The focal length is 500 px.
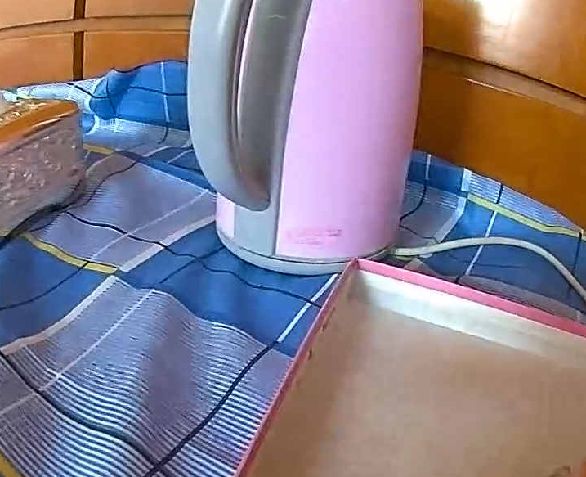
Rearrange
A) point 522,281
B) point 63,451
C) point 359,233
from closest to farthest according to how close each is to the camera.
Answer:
point 63,451 → point 359,233 → point 522,281

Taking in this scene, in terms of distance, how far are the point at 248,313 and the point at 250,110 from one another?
124 millimetres

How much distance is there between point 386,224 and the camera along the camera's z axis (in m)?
0.359

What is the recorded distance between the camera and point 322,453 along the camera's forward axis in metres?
0.206

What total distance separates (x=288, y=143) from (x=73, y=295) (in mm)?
168

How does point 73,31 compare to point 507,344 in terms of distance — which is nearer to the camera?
point 507,344

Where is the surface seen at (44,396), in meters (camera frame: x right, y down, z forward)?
(-0.129, 0.071, 0.225)

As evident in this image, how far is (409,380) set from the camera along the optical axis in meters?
0.256

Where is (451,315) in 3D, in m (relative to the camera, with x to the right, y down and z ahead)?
(0.099, 0.046, 0.301)

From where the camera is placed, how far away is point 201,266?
346 millimetres

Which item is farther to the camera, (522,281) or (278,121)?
(522,281)

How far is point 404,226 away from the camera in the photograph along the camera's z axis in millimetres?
434

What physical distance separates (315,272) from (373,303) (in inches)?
1.90

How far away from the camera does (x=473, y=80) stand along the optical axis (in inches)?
18.08

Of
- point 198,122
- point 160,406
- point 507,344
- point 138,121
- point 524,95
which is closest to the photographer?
point 160,406

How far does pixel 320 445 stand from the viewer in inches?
8.27

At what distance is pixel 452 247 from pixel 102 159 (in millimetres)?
359

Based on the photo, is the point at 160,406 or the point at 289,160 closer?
the point at 160,406

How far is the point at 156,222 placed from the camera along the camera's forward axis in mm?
405

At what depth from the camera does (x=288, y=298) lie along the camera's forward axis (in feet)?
1.049

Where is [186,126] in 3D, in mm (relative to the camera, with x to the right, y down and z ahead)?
(-130, -142, 600)

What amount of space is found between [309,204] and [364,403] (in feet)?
0.448

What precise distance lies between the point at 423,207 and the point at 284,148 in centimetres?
22.1
